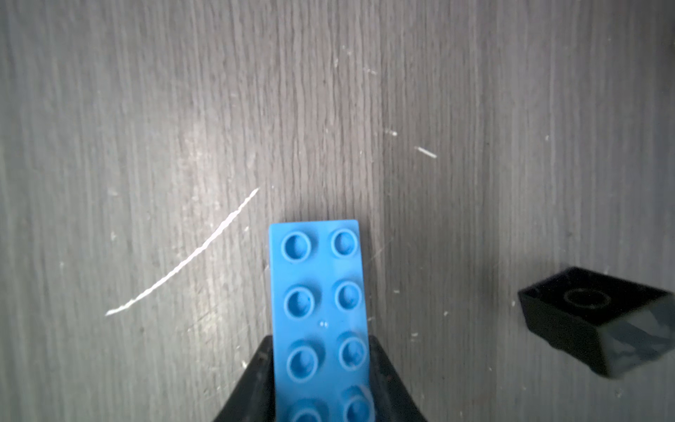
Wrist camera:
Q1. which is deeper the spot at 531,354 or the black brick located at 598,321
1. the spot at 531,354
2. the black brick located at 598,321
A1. 1.

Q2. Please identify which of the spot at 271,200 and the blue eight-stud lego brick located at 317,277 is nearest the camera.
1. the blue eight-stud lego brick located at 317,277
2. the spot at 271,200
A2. 1.

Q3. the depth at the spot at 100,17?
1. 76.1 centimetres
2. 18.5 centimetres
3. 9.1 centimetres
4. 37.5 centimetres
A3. 3.

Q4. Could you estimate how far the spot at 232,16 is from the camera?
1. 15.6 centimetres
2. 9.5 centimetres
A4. 2.

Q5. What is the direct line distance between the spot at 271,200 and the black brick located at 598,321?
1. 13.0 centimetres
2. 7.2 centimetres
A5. 1.

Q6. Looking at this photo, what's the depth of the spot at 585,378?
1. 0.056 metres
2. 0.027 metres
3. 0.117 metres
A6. 3.

